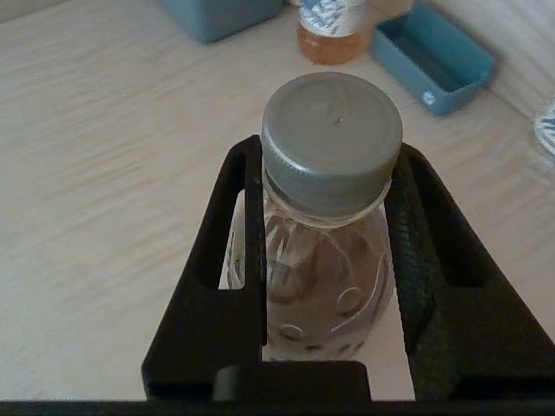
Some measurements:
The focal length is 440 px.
[request] Before I pick it up, is the small blue tray at (432, 57) wider than 0.06 metres?
[reply] Yes
[request] Can you tell how far the small blue tray at (432, 57) is from the camera?
[reply] It's 0.446 metres away.
